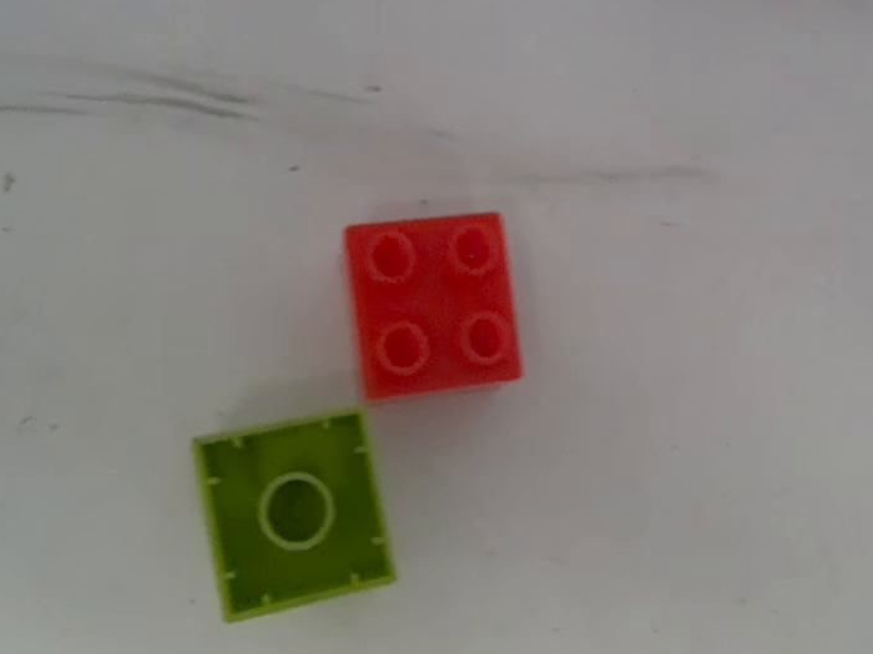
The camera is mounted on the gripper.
(1) Can you estimate how wide the lime square brick located at (287,481) actually is, in inches? Number only.
Solution: 1.2
(2) What's the distance to the lime square brick located at (287,481) from the camera position, in inches? Number only.
Solution: 6.2
